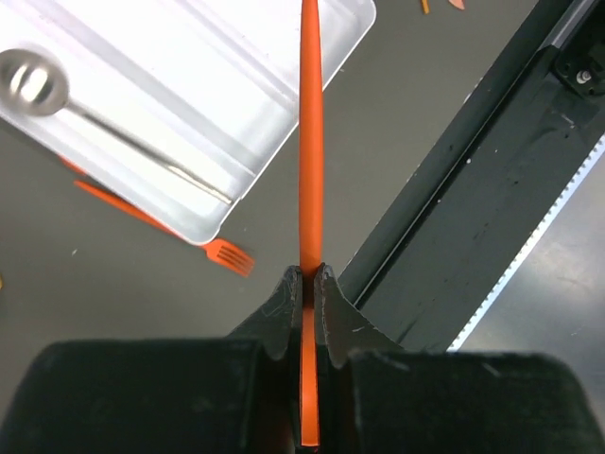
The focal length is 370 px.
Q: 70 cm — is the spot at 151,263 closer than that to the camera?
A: yes
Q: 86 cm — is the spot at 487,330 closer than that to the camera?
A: yes
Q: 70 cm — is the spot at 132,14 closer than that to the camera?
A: yes
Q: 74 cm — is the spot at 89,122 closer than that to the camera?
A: yes
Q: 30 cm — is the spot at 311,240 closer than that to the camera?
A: yes
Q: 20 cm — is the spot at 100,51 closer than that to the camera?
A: no
